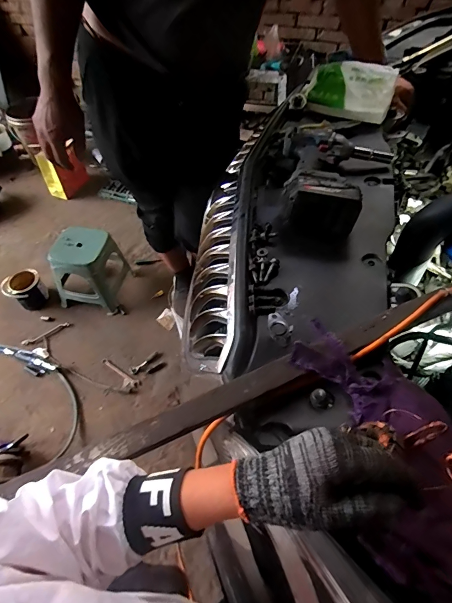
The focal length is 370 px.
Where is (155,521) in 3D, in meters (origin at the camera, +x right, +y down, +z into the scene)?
(-0.063, 0.194, 0.327)

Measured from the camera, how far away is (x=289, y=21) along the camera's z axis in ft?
6.837

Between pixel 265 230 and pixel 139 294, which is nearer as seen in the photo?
pixel 265 230

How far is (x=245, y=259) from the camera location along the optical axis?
0.583 metres

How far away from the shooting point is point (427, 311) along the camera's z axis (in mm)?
490

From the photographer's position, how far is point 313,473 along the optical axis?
29.3cm

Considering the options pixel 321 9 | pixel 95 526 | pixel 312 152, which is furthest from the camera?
pixel 321 9

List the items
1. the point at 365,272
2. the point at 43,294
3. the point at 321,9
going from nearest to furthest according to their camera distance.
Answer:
the point at 365,272 < the point at 43,294 < the point at 321,9

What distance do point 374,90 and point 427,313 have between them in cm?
55.2

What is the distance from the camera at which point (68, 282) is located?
1.831 metres

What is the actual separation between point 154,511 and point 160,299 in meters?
1.637

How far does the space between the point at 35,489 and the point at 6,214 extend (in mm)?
2450

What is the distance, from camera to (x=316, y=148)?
0.694 m

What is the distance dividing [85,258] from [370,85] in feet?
4.544

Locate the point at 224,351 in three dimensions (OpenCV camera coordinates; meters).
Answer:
(-0.003, 0.071, 0.526)

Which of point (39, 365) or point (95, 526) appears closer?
point (95, 526)

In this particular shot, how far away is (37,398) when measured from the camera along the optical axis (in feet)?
5.276

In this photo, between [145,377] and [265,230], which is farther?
[145,377]

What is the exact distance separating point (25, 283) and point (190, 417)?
5.596ft

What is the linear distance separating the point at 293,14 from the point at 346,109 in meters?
1.709

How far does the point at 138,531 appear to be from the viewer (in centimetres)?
33.2

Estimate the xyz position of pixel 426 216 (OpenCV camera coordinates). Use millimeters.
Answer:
(337, -142, 621)

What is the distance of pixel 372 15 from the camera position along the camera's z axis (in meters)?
0.796
